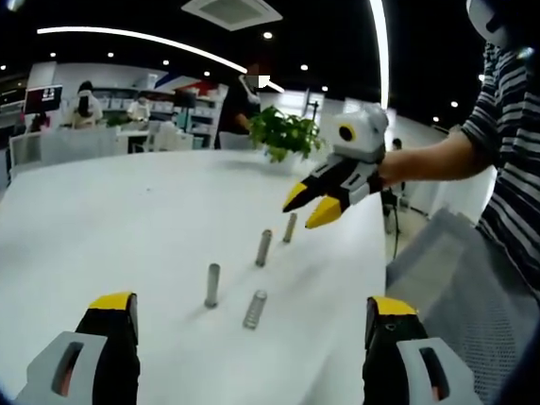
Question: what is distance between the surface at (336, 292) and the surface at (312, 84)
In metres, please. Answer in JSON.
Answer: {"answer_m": 5.277}

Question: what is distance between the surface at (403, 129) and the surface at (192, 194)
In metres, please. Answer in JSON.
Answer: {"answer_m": 4.909}

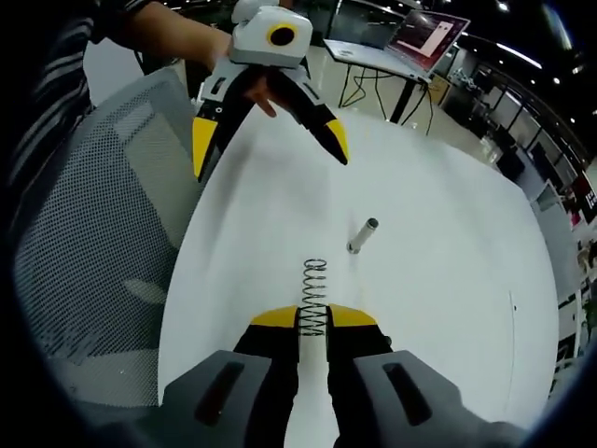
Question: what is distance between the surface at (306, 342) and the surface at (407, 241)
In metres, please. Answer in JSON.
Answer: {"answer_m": 0.182}

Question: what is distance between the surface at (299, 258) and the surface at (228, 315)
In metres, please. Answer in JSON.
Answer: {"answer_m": 0.097}

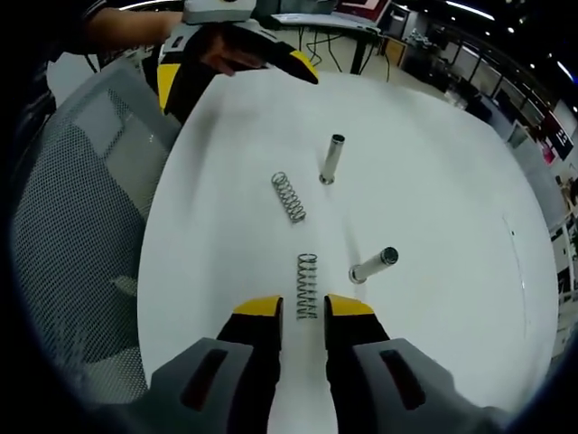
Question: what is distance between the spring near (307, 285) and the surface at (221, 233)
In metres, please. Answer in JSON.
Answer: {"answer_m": 0.086}

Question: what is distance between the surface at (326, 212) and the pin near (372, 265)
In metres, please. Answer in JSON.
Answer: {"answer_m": 0.077}

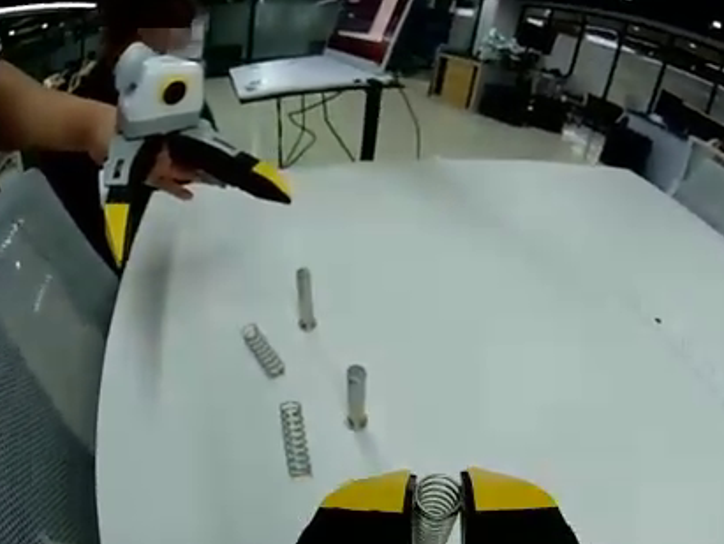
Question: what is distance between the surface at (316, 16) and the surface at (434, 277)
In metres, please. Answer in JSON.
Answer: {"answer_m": 5.434}

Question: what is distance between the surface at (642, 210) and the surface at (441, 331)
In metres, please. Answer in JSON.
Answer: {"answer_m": 0.654}

